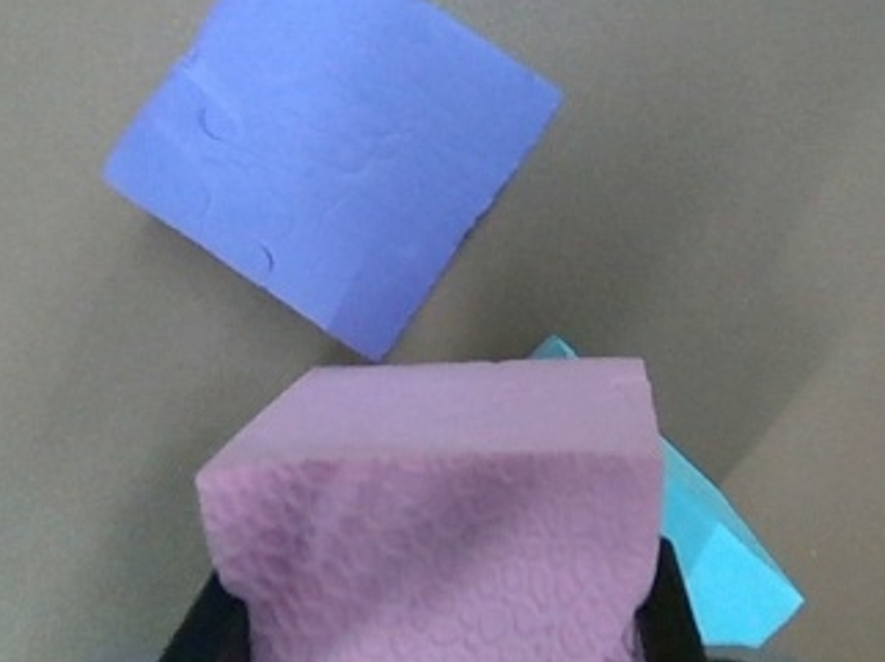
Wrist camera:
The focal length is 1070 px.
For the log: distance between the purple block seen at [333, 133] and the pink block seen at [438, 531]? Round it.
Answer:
8 cm.
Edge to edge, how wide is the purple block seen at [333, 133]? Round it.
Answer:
6 cm.
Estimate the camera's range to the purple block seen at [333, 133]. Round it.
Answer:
19 cm.
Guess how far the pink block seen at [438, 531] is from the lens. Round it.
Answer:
14 cm.
